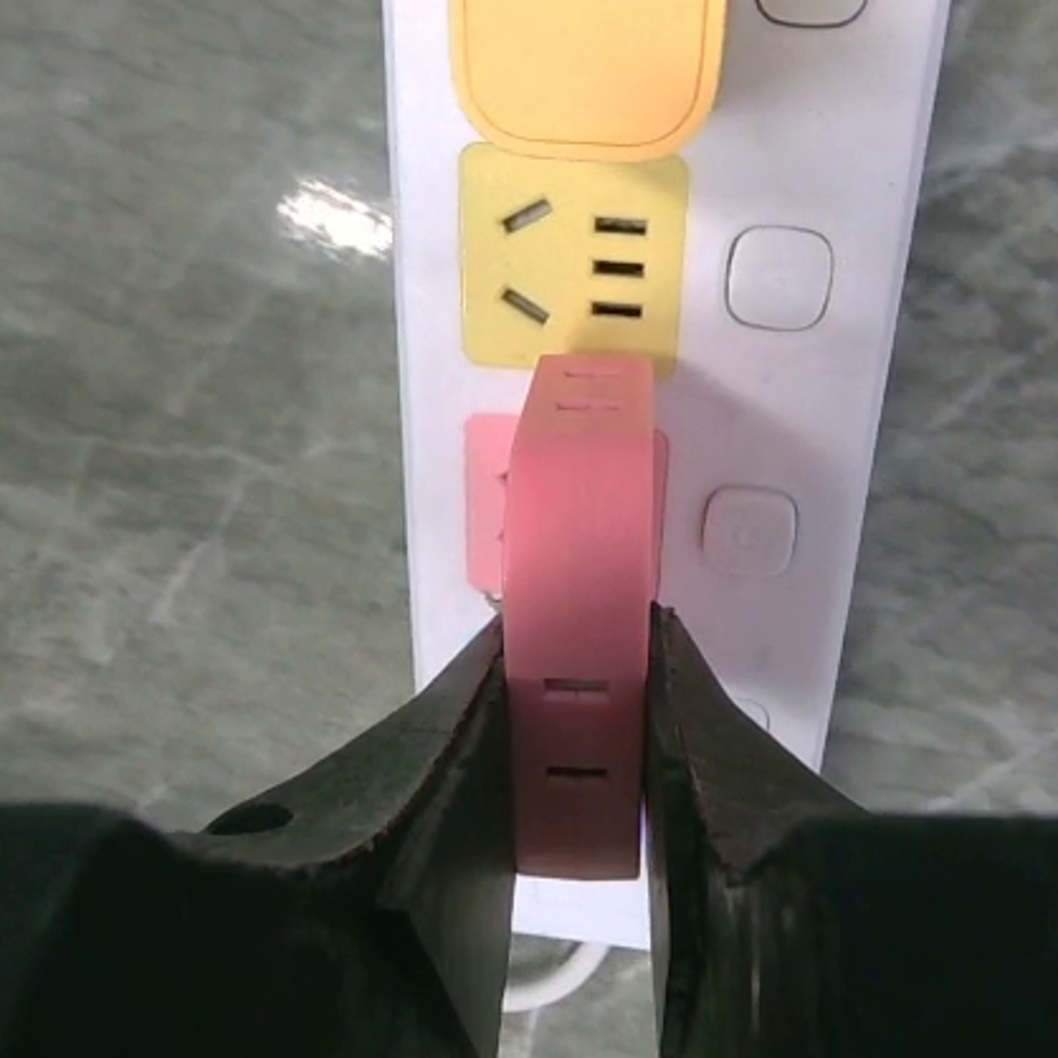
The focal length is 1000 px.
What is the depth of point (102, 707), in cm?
24.0
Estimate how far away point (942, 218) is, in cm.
16.7
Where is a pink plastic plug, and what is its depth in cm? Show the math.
Position in the image: (585, 479)
Endpoints: (504, 611), (648, 621)
Size in the image = sqrt((648 - 504)^2 + (621 - 611)^2) = 144 px
Physical size ≈ 1.6 cm
Depth = focal length * physical size / size in the image = 1000 * 1.6 / 144 = 11.1 cm
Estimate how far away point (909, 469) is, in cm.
18.8
